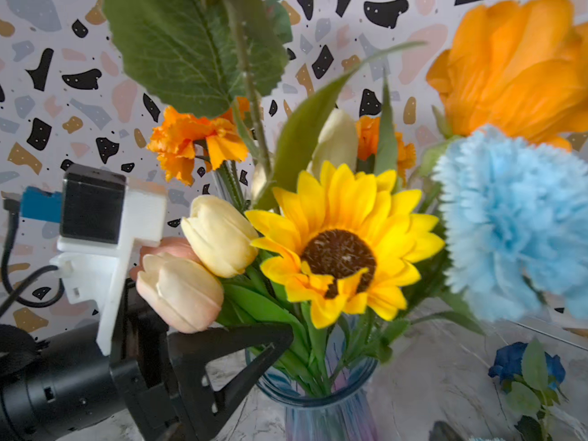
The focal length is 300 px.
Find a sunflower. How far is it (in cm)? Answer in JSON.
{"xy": [347, 237], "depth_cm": 13.7}
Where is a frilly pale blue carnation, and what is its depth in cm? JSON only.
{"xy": [530, 221], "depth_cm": 8.8}
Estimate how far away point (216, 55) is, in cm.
12.9
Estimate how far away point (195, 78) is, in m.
0.132
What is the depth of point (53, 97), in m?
0.497
